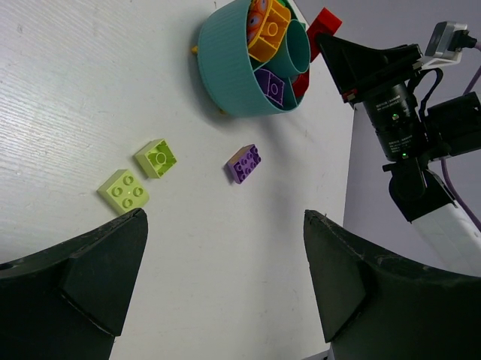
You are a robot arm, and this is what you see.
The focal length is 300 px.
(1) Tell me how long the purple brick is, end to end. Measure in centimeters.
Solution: 4.9
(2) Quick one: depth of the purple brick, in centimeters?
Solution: 36.0
